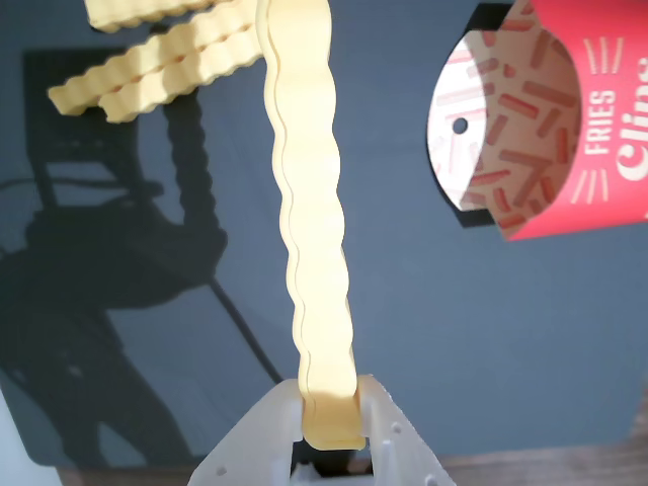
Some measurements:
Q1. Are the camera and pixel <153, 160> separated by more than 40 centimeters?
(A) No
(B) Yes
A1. (A)

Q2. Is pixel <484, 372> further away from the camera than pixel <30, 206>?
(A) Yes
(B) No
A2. (A)

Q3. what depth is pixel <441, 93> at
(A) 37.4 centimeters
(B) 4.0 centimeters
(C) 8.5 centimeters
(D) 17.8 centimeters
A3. (D)

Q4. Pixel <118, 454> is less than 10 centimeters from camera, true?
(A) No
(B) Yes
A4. (A)

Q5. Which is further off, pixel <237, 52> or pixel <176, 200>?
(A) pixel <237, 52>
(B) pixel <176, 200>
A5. (B)

